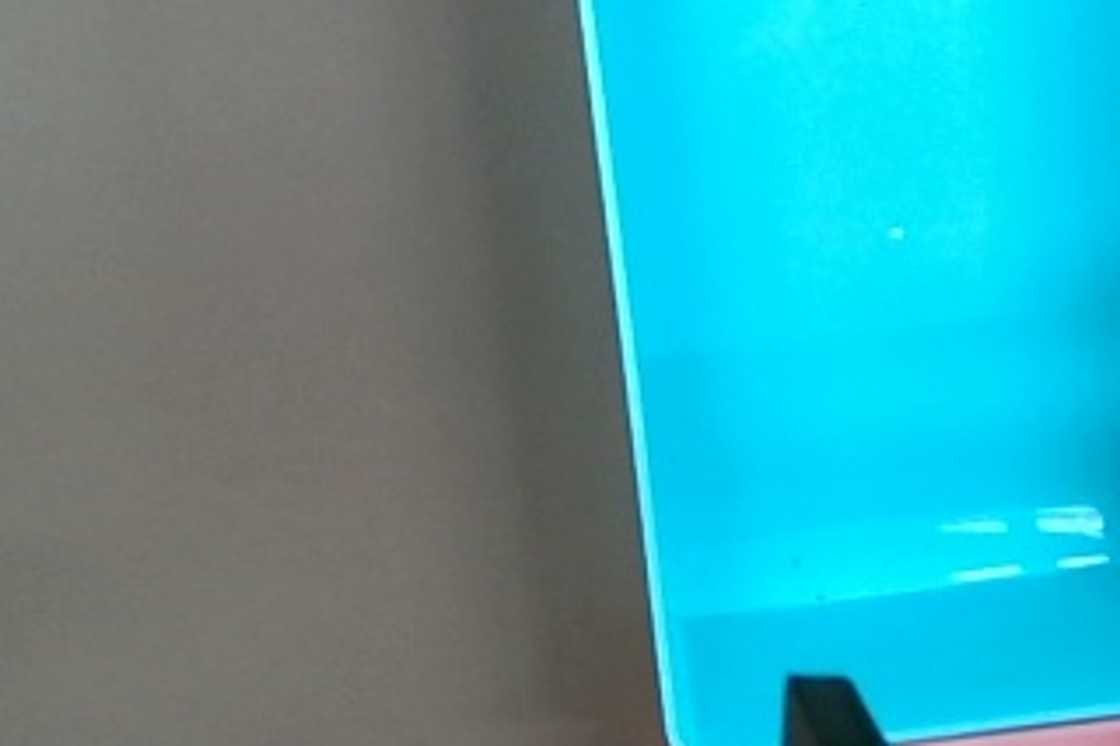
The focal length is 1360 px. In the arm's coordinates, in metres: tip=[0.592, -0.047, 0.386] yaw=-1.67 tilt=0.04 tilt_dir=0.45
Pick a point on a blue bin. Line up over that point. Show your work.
Blue bin: pixel (957, 64)
Going straight down, the gripper lands at: (472, 280)
Offset right in the image ≈ 0.196 m
Offset up in the image ≈ 0.084 m
Image right, in the arm's axes = (cos(yaw), sin(yaw)) = (cos(-1.67), sin(-1.67)) = (-0.099, -0.995)
Image up, in the arm's axes = (-sin(yaw), cos(yaw)) = (0.995, -0.099)
Move = offset right × image right + offset up × image up = 0.196 × (-0.099, -0.995) + 0.084 × (0.995, -0.099) = (0.064, -0.203) m
Goal = tip + move = (0.592, -0.047) + (0.064, -0.203) = (0.656, -0.250) m
Distance to move = √(0.064² + (-0.203)²) = 0.213 m
Lined up before the move (within 0.02 m)? 0.213 ≥ 0.02, so no
